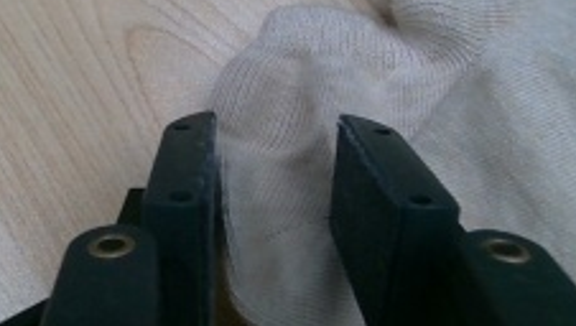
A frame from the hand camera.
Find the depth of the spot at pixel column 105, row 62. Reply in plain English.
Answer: The estimated depth of the spot at pixel column 105, row 62 from the camera is 11.9 cm.
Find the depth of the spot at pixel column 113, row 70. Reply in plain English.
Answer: The estimated depth of the spot at pixel column 113, row 70 from the camera is 11.8 cm.
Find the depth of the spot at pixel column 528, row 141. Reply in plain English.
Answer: The estimated depth of the spot at pixel column 528, row 141 from the camera is 10.5 cm.
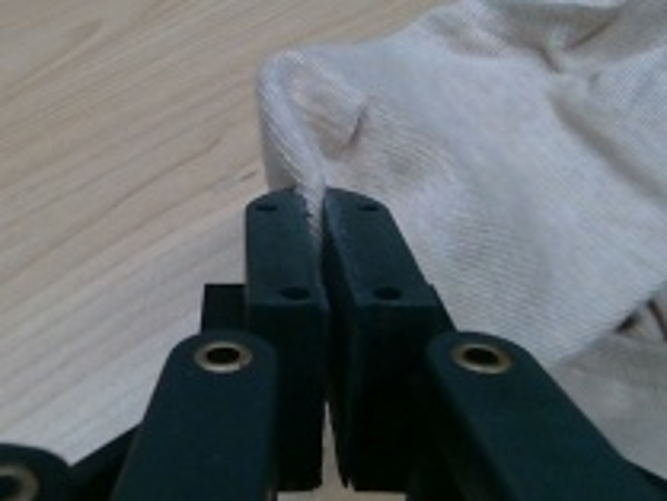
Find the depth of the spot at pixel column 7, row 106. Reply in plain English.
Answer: The estimated depth of the spot at pixel column 7, row 106 from the camera is 25.0 cm.
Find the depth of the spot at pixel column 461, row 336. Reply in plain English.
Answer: The estimated depth of the spot at pixel column 461, row 336 from the camera is 7.7 cm.
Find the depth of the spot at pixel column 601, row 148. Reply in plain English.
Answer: The estimated depth of the spot at pixel column 601, row 148 from the camera is 15.1 cm.
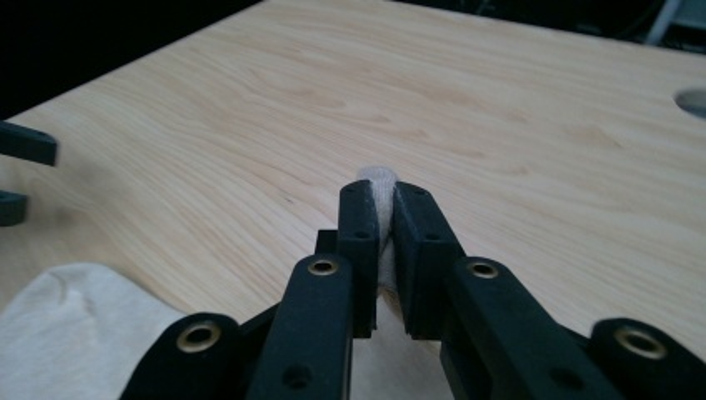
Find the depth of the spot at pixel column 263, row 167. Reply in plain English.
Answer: The estimated depth of the spot at pixel column 263, row 167 from the camera is 28.2 cm.
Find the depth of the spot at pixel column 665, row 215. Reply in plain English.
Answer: The estimated depth of the spot at pixel column 665, row 215 from the camera is 21.6 cm.
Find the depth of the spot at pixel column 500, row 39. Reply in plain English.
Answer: The estimated depth of the spot at pixel column 500, row 39 from the camera is 39.3 cm.
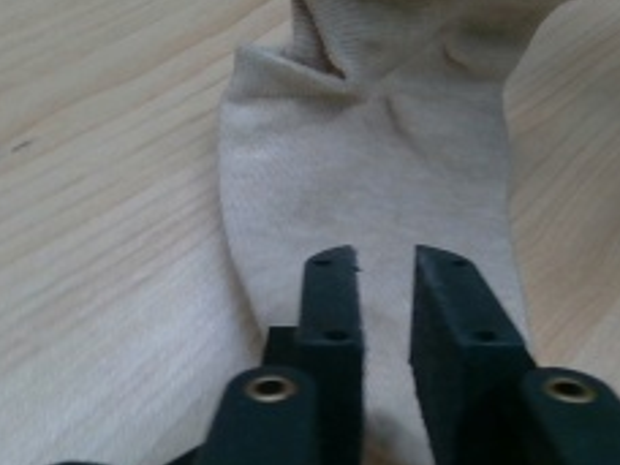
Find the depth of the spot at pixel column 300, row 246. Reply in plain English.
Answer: The estimated depth of the spot at pixel column 300, row 246 from the camera is 15.7 cm.
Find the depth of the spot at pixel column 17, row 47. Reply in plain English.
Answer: The estimated depth of the spot at pixel column 17, row 47 from the camera is 20.2 cm.
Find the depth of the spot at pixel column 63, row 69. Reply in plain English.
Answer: The estimated depth of the spot at pixel column 63, row 69 from the camera is 19.8 cm.
